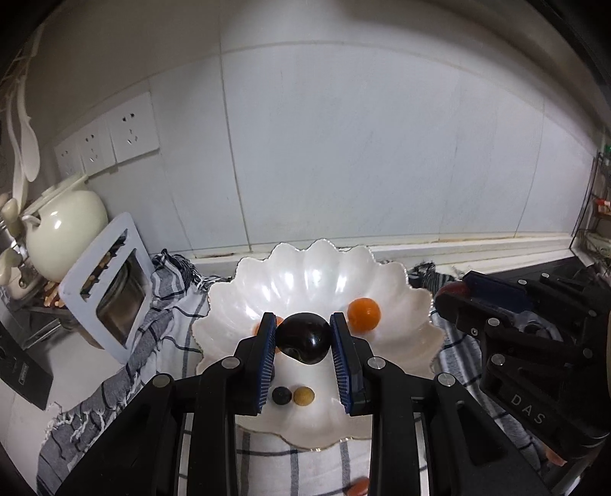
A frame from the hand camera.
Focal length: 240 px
Give me the depth of the white scalloped ceramic bowl at [397, 289].
Maybe 30.4 centimeters.
Camera-to-white slotted rack at [111, 289] range?
About 25.5 centimeters.
Does the glossy dark plum at [303, 337] sit beyond the 23 centimeters mark from the camera? (Y/N)
N.
Distance from camera: which is greater, the spot at [398, 377] or the spot at [260, 163]?
The spot at [260, 163] is more distant.
